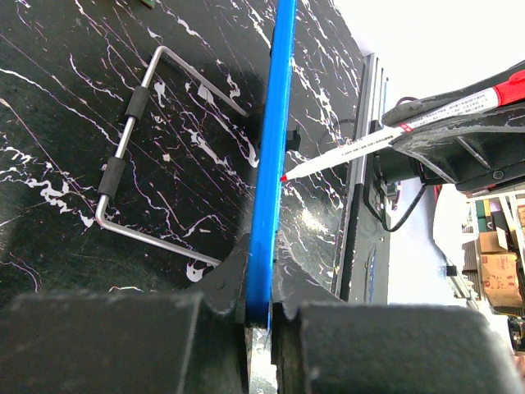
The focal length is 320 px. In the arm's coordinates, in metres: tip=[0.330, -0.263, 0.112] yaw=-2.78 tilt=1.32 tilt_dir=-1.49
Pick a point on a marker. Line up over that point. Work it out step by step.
Marker: pixel (509, 92)
Going straight down, the gripper lands at: (146, 261)
Offset right in the picture ≈ 0.079 m
Offset up in the picture ≈ 0.077 m
Picture right, in the arm's axes = (cos(yaw), sin(yaw)) = (cos(-2.78), sin(-2.78)) = (-0.935, -0.354)
Picture up, in the arm's axes = (-sin(yaw), cos(yaw)) = (0.354, -0.935)
Move = offset right × picture right + offset up × picture up = 0.079 × (-0.935, -0.354) + 0.077 × (0.354, -0.935) = (-0.047, -0.100) m
New position = tip + move = (0.330, -0.263) + (-0.047, -0.100) = (0.283, -0.363) m
Length of the move = √((-0.047)² + (-0.100)²) = 0.110 m
Lined up to begin with (within 0.02 m)? 0.110 ≥ 0.02, so no
